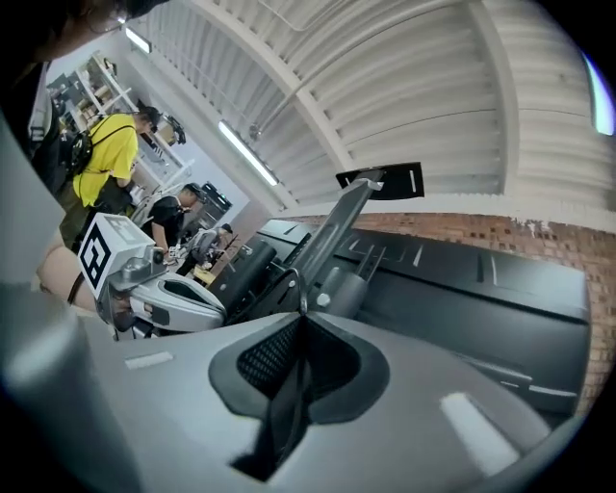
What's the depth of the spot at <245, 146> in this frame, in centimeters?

About 158 cm

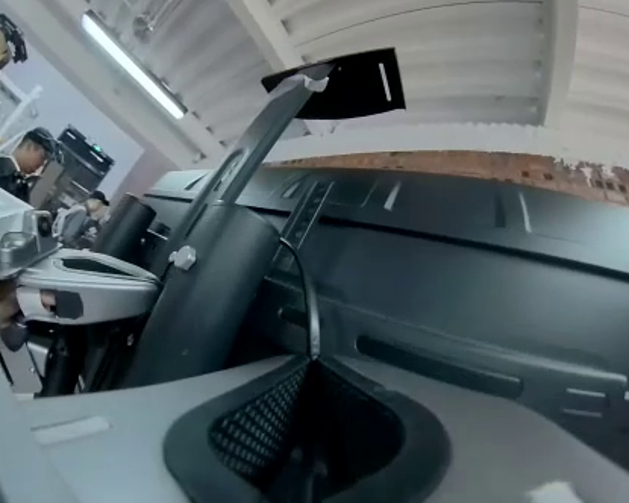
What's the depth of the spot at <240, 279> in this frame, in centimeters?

About 12 cm

